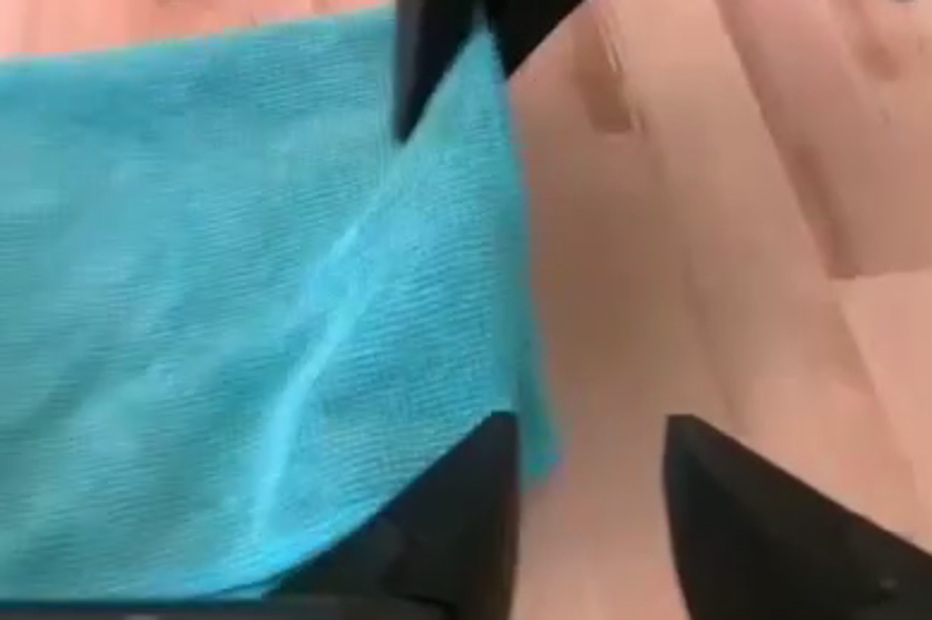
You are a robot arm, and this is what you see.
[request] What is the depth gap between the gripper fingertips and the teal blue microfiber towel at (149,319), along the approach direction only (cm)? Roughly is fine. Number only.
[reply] 7
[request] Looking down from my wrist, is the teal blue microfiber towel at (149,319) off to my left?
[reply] yep
